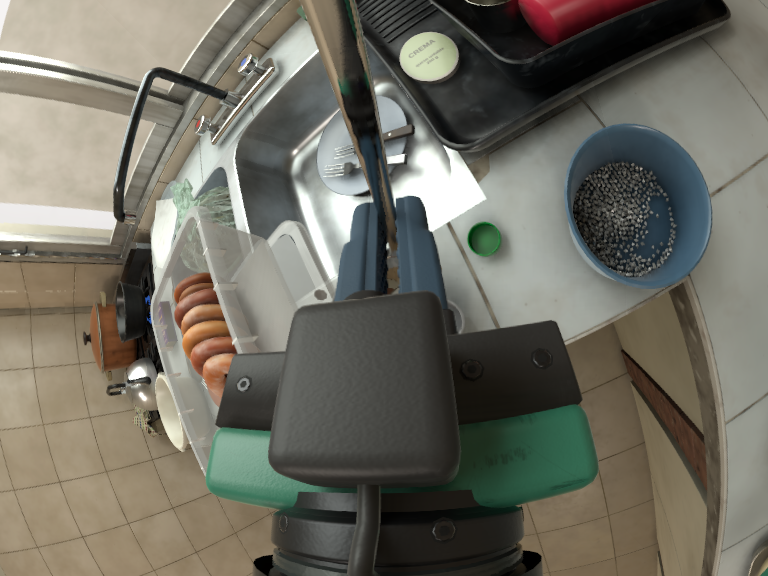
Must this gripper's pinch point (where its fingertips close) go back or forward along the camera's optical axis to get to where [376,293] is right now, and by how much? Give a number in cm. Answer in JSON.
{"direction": "back", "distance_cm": 7.3}

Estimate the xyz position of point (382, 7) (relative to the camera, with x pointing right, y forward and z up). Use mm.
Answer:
(-2, 311, 400)

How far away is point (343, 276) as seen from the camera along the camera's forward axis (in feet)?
0.300

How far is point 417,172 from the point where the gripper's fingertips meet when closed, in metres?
0.357

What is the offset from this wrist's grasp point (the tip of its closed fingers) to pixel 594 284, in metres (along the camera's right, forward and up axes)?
(0.172, 0.090, -0.026)

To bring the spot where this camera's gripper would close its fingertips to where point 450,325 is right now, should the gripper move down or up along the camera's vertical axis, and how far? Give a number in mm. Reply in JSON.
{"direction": "down", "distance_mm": 38}

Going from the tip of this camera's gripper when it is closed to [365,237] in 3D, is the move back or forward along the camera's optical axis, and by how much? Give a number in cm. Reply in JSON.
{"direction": "back", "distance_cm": 2.2}

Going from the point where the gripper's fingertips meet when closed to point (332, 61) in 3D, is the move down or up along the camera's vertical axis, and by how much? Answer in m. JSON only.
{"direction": "up", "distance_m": 0.028}

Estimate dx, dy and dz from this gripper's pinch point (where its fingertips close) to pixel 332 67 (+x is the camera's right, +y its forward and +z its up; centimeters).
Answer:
(-1.6, -6.1, 2.7)

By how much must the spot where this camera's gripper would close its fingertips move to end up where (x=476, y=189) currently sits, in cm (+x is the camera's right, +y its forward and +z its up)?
(8.3, 14.3, 6.2)

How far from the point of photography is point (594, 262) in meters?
0.164

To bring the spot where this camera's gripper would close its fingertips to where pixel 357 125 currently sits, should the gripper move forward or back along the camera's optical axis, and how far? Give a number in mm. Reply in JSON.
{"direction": "back", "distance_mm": 45}

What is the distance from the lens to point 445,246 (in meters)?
0.286

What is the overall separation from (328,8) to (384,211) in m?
0.071

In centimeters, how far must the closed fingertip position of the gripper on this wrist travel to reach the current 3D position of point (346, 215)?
40.9

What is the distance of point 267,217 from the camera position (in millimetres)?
494

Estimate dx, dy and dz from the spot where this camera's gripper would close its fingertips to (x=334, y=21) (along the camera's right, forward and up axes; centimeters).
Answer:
(-1.4, -7.2, 3.3)

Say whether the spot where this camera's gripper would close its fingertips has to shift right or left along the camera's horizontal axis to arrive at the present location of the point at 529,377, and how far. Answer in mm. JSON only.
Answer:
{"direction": "right", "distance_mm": 25}
